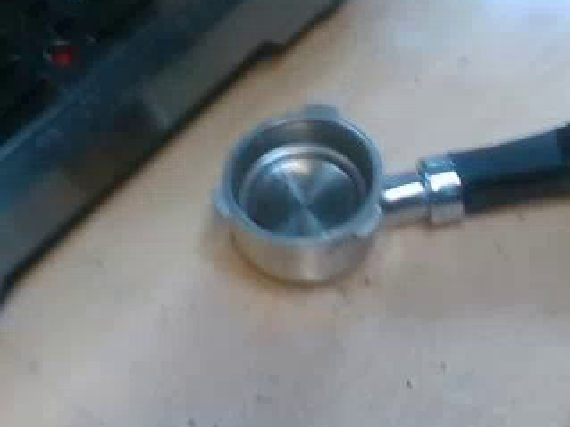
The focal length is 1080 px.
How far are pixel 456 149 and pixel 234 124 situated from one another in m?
0.093

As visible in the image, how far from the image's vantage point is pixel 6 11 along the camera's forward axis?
1.380ft

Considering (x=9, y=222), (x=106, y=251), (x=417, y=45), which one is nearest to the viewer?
(x=9, y=222)

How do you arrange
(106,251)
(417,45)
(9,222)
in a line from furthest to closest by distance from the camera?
(417,45) → (106,251) → (9,222)

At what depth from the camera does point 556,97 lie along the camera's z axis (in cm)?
47.2

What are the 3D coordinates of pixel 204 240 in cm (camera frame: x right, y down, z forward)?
(-3.2, 1.1, 42.6)

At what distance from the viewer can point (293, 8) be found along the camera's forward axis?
466 mm

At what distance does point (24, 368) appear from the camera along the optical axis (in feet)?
1.284

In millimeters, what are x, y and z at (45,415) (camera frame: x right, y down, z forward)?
(-85, 72, 381)

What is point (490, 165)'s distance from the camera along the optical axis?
0.419 m

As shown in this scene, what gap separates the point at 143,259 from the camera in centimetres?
42.0

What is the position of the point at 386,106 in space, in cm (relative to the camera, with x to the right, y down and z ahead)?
(4.4, -4.6, 46.9)

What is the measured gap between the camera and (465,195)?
0.417 meters

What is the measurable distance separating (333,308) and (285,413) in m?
0.047

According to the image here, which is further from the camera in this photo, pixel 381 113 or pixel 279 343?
pixel 381 113

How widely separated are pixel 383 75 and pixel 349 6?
0.150 ft

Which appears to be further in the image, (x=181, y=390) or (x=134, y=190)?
(x=134, y=190)

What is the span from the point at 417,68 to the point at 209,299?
14.8 centimetres

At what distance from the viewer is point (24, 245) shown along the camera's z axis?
15.41 inches

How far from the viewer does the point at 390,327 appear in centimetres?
40.4

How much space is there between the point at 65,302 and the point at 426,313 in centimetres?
13.6

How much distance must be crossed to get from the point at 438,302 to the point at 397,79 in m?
0.114

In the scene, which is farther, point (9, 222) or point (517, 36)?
point (517, 36)
